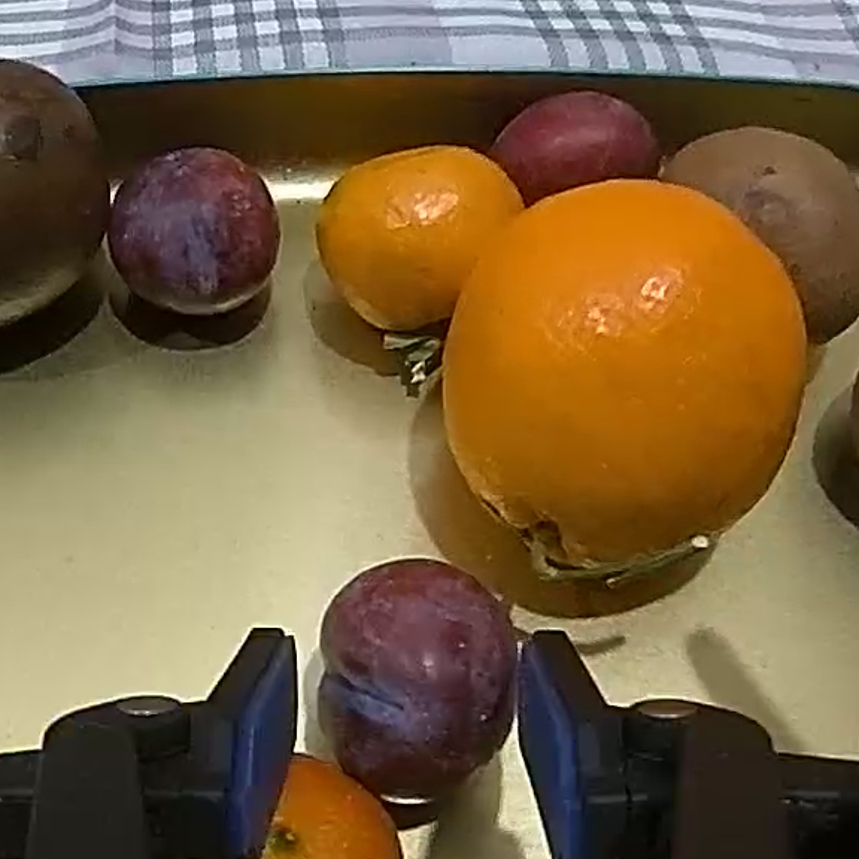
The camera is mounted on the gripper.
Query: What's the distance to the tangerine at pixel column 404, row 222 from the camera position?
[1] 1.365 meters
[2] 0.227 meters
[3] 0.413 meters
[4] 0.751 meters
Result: 2
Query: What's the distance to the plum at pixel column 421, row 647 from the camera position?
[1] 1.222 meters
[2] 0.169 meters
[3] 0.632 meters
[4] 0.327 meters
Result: 2
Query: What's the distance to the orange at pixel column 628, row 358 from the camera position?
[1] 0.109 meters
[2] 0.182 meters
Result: 2
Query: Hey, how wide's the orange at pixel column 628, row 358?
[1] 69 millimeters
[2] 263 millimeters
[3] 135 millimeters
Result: 1
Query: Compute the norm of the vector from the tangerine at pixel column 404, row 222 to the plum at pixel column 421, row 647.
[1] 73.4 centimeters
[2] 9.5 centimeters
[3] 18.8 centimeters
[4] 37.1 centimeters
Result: 2
